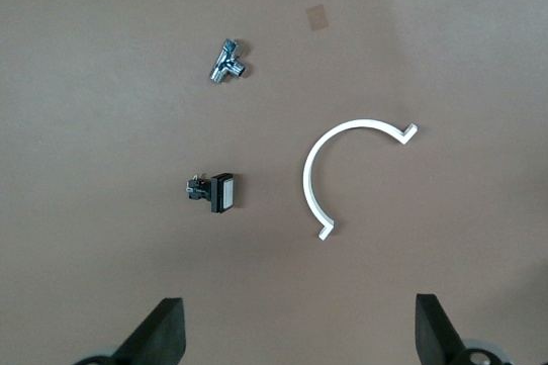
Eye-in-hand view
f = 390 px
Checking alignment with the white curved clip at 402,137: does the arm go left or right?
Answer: right
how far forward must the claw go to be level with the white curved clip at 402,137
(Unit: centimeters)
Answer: 34.8
